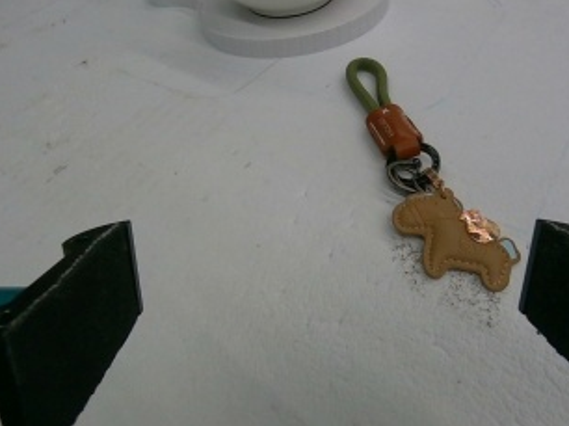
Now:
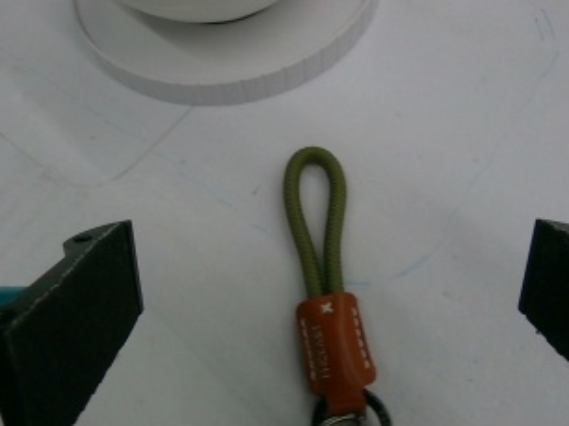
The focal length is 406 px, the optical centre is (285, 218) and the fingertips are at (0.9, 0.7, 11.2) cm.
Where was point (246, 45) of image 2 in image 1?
[312, 20]
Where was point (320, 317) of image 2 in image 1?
[382, 114]
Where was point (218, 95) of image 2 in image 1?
[297, 45]
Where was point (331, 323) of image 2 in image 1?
[389, 115]
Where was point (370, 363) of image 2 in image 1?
[418, 133]
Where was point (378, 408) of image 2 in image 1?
[430, 152]
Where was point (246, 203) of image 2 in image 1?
[323, 91]
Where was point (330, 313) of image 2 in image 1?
[387, 112]
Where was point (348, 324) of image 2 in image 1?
[399, 115]
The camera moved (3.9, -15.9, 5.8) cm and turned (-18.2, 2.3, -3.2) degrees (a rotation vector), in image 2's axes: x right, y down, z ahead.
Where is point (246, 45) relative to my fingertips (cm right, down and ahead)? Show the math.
Same point in image 1: (312, 20)
Lens distortion: small
Corrected for the turn = (312, 20) rotated by (18.2, -2.3, 3.2) degrees = (318, -174)
Shift in y = -174 - 45 = -219 px
Pixels from centre = -174 - 218 = -392 px
Depth = (focal length * move down - pixels from centre * move ahead) / shift = (406 * (-15.9) - (-392) * 5.8) / (-219) = (-6455.4 - (-2273.6)) / (-219) = -4181.8 / (-219) = 19.1 cm
Right of the camera = (x - centre x) * depth / focal length = (246 - 285) * 19.1 / 406 = -1.8 cm
Down from the camera = (y - centre y) * depth / focal length = (45 - 218) * 19.1 / 406 = -8.1 cm
From the fingertips = (right, down, depth) - fingertips = (-1.8, -8.1, 19.1) - (0.9, 0.7, 11.2) = (-2.7, -8.8, 7.9) cm
Would closing now pinch that exact spot? no
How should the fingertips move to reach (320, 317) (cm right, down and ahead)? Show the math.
Same point in image 1: (382, 114)
Lens distortion: small
Corrected for the turn = (382, 114) rotated by (18.2, -2.3, 3.2) degrees = (388, -33)
Shift in y = -33 - 317 = -350 px
Pixels from centre = -33 - 218 = -251 px
Depth = (focal length * move down - pixels from centre * move ahead) / shift = (406 * (-15.9) - (-251) * 5.8) / (-350) = (-6455.4 - (-1455.8)) / (-350) = -4999.6 / (-350) = 14.3 cm
Right of the camera = (x - centre x) * depth / focal length = (320 - 285) * 14.3 / 406 = 1.2 cm
Down from the camera = (y - centre y) * depth / focal length = (317 - 218) * 14.3 / 406 = 3.5 cm
From the fingertips = (right, down, depth) - fingertips = (1.2, 3.5, 14.3) - (0.9, 0.7, 11.2) = (0.3, 2.8, 3.1) cm
Would closing now pinch that exact spot? no
